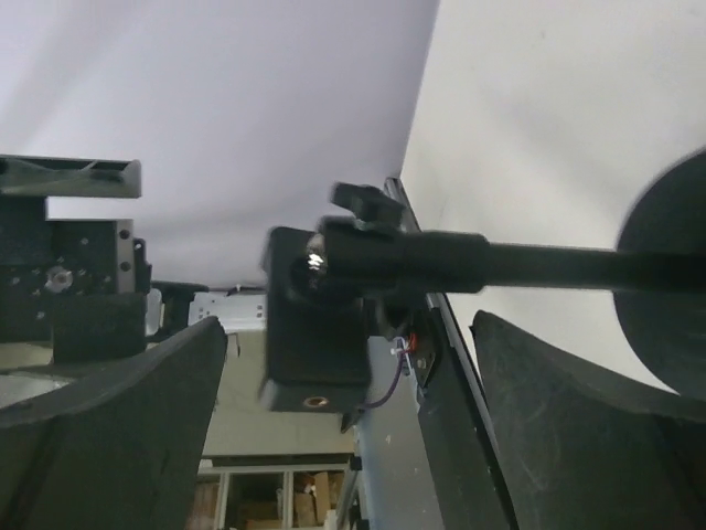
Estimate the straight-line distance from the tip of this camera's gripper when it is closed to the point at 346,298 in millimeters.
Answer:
16

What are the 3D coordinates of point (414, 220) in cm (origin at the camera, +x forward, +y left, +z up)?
(62.7, -8.7, 7.4)

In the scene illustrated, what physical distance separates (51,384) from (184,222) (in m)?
0.637

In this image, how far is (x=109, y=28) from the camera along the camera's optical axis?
604 mm

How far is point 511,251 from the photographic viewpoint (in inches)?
6.31

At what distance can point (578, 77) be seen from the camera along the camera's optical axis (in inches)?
11.05

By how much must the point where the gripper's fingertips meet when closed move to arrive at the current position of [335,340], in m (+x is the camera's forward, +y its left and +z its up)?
(0.015, 0.006, -0.009)

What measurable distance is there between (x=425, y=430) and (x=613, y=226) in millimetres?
359

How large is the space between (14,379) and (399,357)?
0.498 meters

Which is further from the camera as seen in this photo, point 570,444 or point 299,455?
point 299,455

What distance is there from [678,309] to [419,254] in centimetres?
12.6

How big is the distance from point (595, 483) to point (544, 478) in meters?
0.022

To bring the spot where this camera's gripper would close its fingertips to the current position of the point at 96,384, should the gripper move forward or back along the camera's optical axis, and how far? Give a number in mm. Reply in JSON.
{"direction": "back", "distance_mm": 62}

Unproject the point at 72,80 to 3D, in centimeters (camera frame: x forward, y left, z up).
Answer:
(64.2, 42.5, 28.7)

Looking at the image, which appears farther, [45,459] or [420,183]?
[420,183]

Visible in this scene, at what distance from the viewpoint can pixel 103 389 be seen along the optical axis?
0.275 feet

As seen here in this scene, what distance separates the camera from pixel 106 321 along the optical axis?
25.5 cm

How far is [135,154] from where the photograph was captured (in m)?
0.721

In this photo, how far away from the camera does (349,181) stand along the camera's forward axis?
80.6cm

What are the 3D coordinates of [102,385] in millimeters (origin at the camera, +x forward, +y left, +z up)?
(86, 51, -23)

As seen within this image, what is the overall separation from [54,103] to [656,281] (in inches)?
31.82

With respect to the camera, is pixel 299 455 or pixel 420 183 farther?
pixel 299 455

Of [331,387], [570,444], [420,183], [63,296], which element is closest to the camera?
[570,444]

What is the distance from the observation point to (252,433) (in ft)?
9.091

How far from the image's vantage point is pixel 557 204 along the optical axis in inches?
11.68

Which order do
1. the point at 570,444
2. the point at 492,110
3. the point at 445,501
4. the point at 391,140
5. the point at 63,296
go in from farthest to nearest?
the point at 391,140
the point at 445,501
the point at 492,110
the point at 63,296
the point at 570,444

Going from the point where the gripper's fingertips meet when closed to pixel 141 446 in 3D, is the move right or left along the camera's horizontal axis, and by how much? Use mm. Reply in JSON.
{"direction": "left", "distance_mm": 43}
